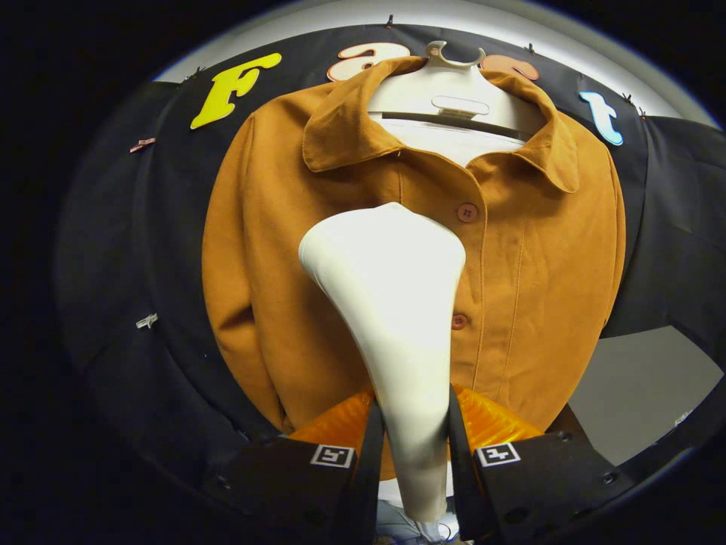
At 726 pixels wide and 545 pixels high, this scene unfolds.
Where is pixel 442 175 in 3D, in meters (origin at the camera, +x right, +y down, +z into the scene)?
(0.051, -0.078, 0.154)

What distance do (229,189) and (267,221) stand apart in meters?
0.059

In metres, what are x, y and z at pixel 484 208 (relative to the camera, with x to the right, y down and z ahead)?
(0.083, -0.053, 0.154)

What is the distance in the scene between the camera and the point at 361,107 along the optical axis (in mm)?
129

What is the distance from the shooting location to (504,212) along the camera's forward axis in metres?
0.162

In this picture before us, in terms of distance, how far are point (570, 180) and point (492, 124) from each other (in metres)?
0.089

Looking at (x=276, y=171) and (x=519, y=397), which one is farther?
(x=519, y=397)

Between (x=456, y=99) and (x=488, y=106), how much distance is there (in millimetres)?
30

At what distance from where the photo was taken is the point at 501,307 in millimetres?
182

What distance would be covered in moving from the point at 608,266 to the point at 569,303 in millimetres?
69

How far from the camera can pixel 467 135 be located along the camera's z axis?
161 millimetres

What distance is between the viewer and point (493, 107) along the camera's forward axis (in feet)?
0.503

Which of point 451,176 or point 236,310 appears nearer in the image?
point 451,176

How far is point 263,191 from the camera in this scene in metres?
0.176

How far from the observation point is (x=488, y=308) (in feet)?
0.597

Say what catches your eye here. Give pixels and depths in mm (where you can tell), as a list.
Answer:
- white garment steamer (388, 303)
- orange shirt (532, 303): 181 mm
- button placket (465, 266)
- white hanger (455, 83)

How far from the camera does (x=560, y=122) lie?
132mm
